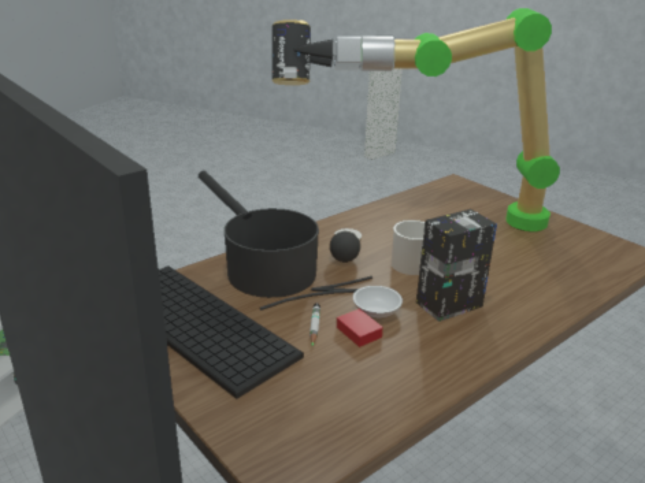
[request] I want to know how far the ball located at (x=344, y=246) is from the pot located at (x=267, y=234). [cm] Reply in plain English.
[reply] About 15.6 centimeters, straight-line.
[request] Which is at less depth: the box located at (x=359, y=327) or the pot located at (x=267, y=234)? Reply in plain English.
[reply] Closer: the box
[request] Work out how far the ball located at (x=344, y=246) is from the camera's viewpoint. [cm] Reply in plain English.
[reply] It's about 116.5 centimeters away.
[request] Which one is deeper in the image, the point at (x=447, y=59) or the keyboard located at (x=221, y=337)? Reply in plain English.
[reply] The point at (x=447, y=59) is the farther one.
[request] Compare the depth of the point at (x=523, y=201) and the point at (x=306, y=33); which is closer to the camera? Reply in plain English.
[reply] Going with the point at (x=306, y=33).
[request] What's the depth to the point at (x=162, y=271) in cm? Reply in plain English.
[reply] The camera is 112.3 centimeters from the point at (x=162, y=271).
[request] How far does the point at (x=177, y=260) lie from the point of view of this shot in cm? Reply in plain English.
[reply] The point at (x=177, y=260) sits about 289.0 centimeters away.
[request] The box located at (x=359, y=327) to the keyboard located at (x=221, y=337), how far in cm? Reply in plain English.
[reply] That's roughly 21.6 centimeters.
